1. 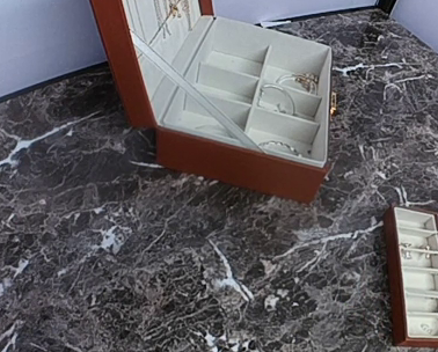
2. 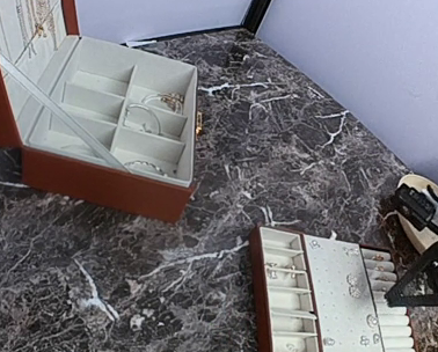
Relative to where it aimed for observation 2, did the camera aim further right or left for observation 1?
Left
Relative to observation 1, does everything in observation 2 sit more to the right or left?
Left
